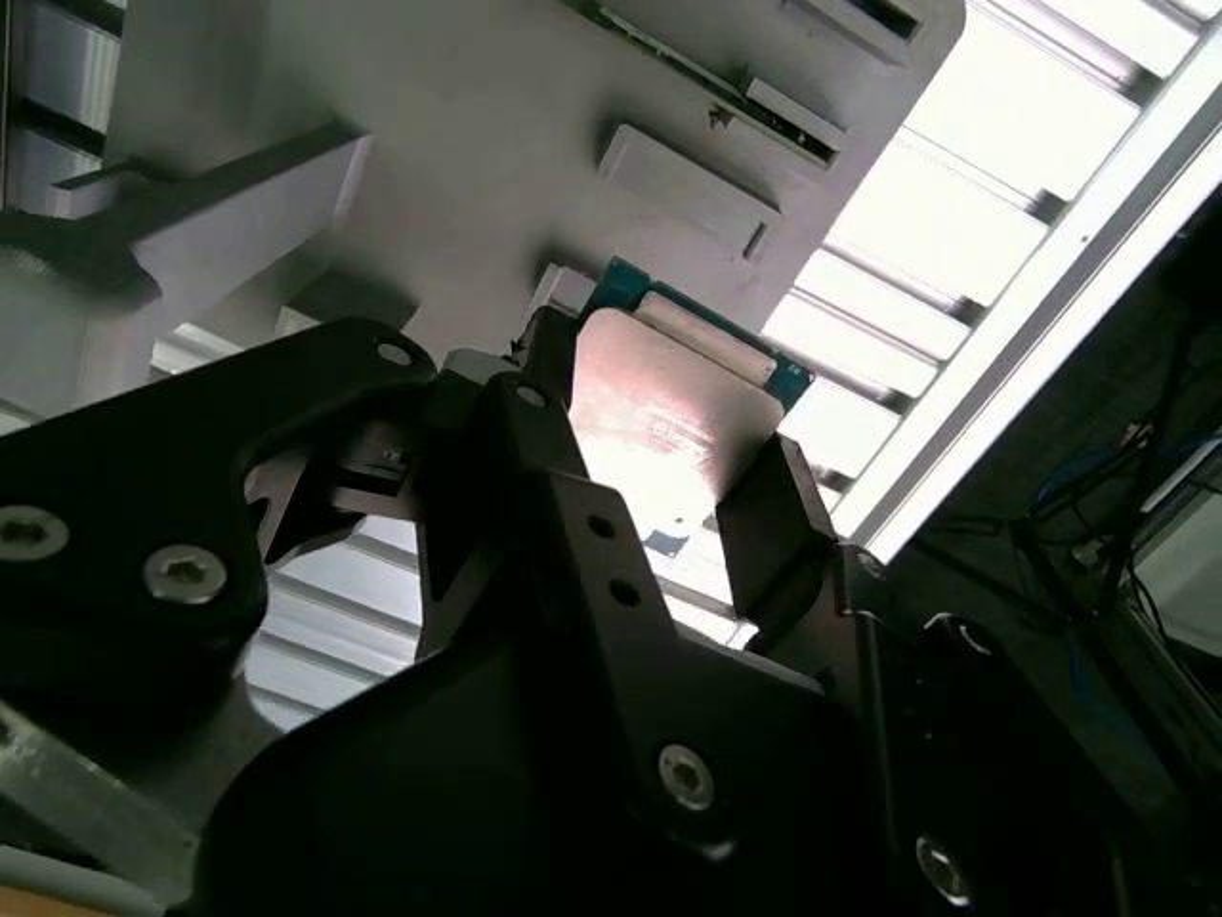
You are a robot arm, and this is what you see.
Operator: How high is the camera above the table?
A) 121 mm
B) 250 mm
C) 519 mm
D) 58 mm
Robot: B
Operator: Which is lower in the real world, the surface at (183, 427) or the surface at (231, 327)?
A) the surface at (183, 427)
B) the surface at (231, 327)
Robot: B
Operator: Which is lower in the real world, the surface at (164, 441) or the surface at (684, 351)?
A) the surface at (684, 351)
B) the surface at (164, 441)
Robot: A
